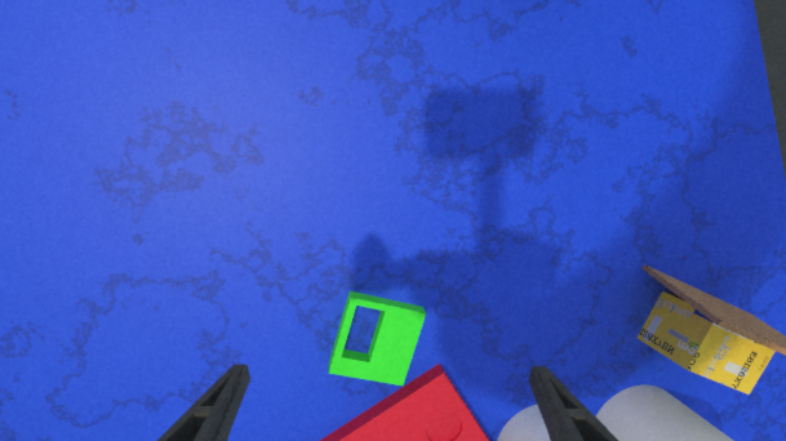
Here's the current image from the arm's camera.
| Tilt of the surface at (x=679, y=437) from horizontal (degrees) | 89 |
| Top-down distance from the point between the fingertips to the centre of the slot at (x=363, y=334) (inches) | 3.6 |
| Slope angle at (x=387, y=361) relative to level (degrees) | 0 |
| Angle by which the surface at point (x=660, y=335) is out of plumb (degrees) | 0 |
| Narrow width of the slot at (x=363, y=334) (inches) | 1.0 |
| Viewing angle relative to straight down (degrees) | 15 |
